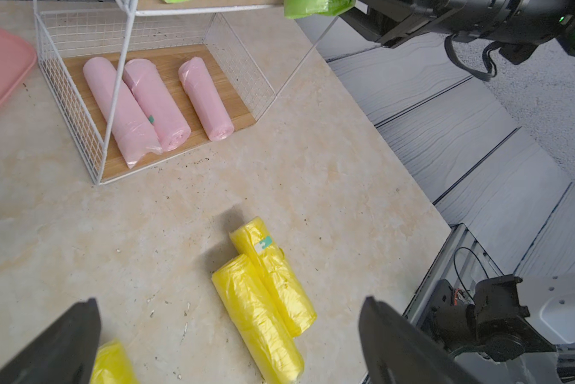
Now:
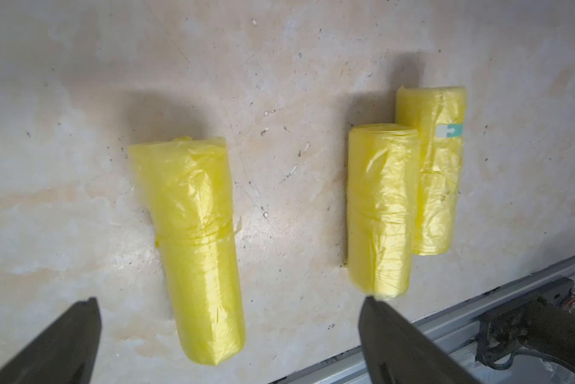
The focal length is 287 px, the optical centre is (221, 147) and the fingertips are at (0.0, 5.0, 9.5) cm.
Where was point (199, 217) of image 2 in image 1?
out of view
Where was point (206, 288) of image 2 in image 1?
out of view
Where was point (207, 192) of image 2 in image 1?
[110, 383]
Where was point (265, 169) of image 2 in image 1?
[164, 340]
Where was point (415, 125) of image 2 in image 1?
[244, 251]
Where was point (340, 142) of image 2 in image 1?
[211, 288]
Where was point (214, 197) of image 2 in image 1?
[118, 383]
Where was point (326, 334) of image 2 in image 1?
out of view
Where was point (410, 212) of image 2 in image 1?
[268, 308]
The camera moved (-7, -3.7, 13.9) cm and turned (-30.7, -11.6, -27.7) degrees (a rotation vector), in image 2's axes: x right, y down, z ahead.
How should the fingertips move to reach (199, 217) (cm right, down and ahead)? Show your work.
In image 1: out of view, so can't triangulate
Depth ≈ 16.9 cm
Right of the camera ≈ -1.3 cm
Down from the camera ≈ 3.8 cm
From the fingertips = (right, down, depth) - fingertips = (-1.3, 3.8, 16.9) - (0.0, 5.0, 9.5) = (-1.3, -1.2, 7.4) cm
Is that point where the fingertips would close? no
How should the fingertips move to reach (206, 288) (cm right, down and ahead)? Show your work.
In image 1: out of view, so can't triangulate
Depth ≈ 17.9 cm
Right of the camera ≈ -1.0 cm
Down from the camera ≈ 8.2 cm
From the fingertips = (right, down, depth) - fingertips = (-1.0, 8.2, 17.9) - (0.0, 5.0, 9.5) = (-1.0, 3.2, 8.4) cm
Is that point where the fingertips would close? no
